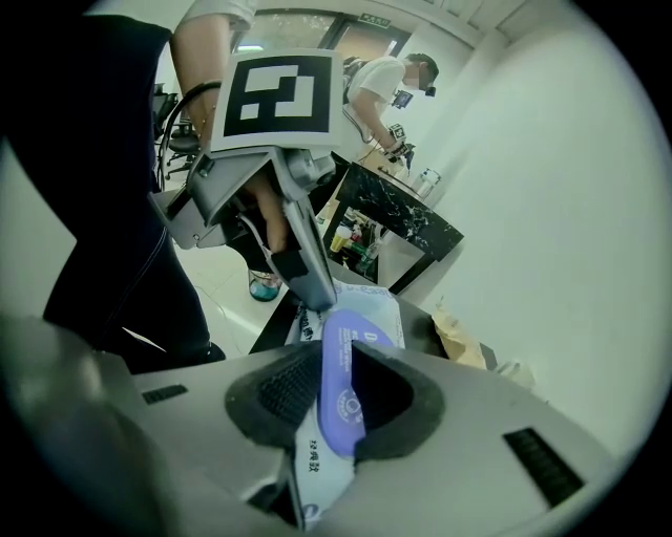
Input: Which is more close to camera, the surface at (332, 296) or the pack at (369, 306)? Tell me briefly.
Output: The surface at (332, 296), by the look of it.
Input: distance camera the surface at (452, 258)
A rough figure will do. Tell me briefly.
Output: Roughly 57 cm.
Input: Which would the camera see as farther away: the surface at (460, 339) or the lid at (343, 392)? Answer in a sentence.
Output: The surface at (460, 339) is further away.
